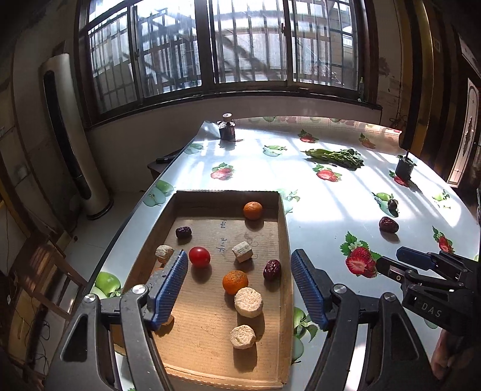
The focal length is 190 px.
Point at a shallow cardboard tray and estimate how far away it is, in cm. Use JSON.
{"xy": [196, 350], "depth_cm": 16.0}
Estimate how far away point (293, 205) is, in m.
0.352
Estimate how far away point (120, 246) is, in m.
0.265
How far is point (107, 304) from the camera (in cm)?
6.2
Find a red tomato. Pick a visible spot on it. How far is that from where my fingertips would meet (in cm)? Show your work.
Where the fingertips would meet: pixel (239, 250), depth ≈ 13.1 cm
Red tomato: pixel (199, 257), depth ≈ 24.1 cm
Forward = object depth - fingertip depth = 24.1 - 13.1 = 11.0 cm
Right of the fingertips ≈ -5.5 cm
Down from the fingertips ≈ 4.0 cm
Straight-line distance = sqrt(forward^2 + right^2 + down^2) = sqrt(11.0^2 + (-5.5)^2 + 4.0^2) = 12.9 cm
